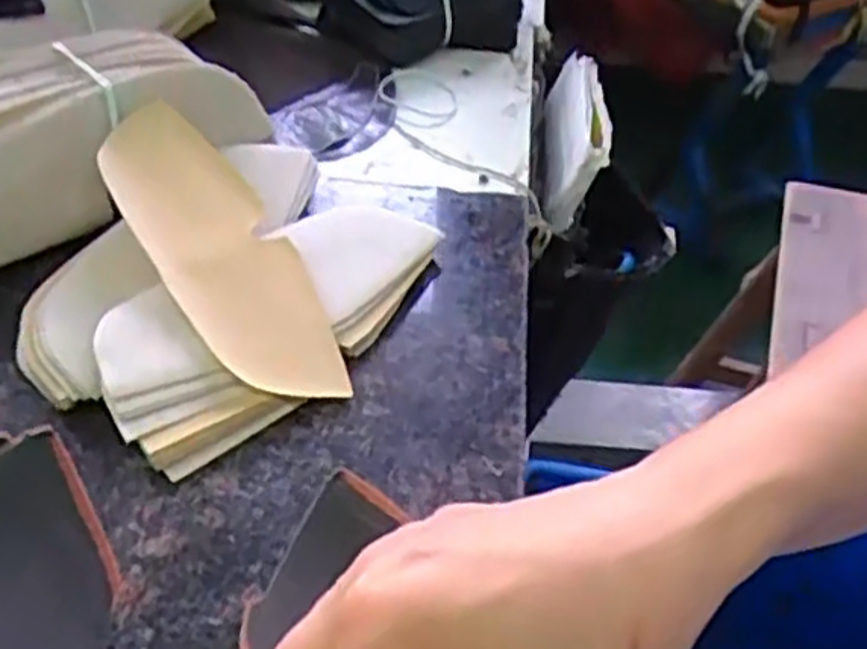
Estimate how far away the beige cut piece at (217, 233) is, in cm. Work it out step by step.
Opposite edges: (138, 108), (342, 398)
Actual size ≈ 15.0 cm
Size in pixels = √((342 - 138)² + (398 - 108)²) = 355 px
Focal length ≈ 920 px
Depth = focal length · actual size / size in pixels = 920 · 15.0 / 355 = 38.9 cm
